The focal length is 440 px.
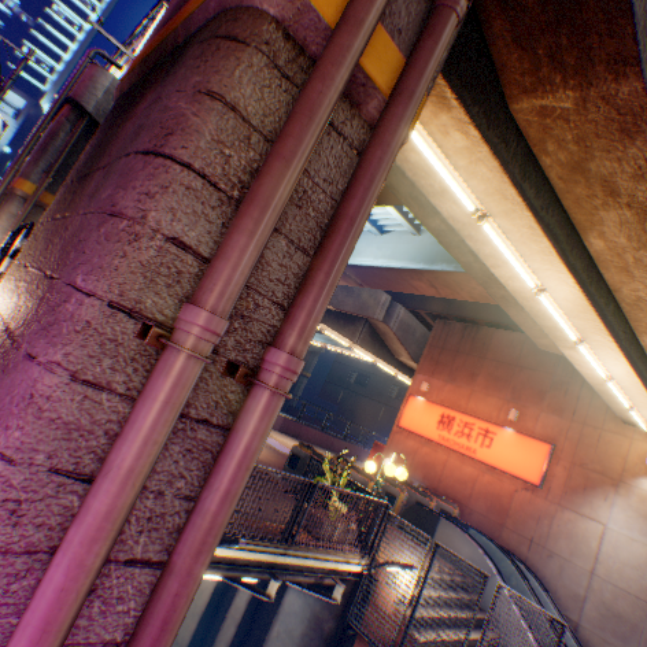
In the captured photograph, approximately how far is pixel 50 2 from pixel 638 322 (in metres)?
82.6

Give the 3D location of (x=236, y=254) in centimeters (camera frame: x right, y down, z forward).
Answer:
(-42, -34, 210)

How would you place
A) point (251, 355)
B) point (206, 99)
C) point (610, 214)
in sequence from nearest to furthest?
point (206, 99) → point (251, 355) → point (610, 214)

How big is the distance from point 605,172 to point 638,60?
1.68m

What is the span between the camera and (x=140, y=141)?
2.43 meters

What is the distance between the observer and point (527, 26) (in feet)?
14.8

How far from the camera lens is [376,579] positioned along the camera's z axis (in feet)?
32.2

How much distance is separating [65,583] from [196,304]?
1257 millimetres

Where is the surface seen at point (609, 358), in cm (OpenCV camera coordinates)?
(653, 78, 1002)

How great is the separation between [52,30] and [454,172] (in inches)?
3135

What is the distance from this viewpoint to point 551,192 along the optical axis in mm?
6412

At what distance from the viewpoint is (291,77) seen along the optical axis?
2.53 metres

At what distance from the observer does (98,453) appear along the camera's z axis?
2.19 meters

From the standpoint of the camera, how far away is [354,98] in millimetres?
2815

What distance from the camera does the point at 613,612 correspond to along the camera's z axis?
1339cm

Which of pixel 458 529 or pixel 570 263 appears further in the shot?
pixel 458 529

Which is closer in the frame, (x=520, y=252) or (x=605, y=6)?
(x=605, y=6)

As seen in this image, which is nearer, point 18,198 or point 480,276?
point 480,276

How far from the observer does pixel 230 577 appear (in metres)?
8.91

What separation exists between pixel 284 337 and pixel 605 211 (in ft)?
20.1

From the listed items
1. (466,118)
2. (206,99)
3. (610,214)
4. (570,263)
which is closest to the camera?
(206,99)

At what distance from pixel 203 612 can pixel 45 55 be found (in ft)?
252

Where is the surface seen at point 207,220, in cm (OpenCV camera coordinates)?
(-63, -56, 235)
